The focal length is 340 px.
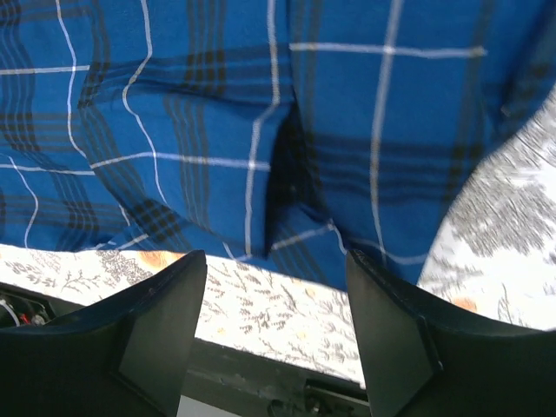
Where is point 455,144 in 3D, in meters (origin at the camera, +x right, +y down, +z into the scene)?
(0.092, -0.035, 0.176)

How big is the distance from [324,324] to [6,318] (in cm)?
51.1

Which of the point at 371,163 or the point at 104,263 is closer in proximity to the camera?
the point at 371,163

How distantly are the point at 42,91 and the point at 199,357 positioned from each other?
0.32 meters

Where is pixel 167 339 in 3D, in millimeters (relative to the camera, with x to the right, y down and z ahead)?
(-32, 36, 97)

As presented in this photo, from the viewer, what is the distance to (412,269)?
21.4 centimetres

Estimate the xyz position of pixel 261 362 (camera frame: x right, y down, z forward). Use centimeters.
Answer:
(-1.9, 16.3, 36.8)

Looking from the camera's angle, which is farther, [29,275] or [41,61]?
[29,275]

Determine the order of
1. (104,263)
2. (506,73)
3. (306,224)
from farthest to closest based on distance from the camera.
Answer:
1. (104,263)
2. (306,224)
3. (506,73)

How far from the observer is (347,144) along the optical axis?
0.19m

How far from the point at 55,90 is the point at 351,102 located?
25.2 cm

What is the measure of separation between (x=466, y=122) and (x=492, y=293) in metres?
0.13

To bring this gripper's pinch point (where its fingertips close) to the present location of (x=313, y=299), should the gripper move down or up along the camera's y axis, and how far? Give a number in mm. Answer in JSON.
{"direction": "down", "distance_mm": 57}

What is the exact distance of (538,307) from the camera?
0.742ft

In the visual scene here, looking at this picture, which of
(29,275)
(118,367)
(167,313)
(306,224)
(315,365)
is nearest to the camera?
(118,367)

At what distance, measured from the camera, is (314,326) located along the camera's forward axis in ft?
1.03

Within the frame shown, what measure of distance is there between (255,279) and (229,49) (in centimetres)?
19.4

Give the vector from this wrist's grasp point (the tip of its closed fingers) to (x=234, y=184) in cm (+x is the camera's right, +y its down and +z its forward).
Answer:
(-2.5, -3.6, 5.6)

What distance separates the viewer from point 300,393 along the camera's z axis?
0.37m

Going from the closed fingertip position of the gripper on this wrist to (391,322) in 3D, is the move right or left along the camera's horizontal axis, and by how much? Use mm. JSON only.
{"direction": "right", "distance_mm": 31}

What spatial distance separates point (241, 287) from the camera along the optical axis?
32.7 centimetres

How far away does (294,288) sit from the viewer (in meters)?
0.30

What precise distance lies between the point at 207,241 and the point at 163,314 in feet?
0.63

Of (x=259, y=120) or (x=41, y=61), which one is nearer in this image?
(x=259, y=120)

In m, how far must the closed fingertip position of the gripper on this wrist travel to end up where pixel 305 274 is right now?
0.11

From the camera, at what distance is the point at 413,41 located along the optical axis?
0.17m

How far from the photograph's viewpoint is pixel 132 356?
0.246ft
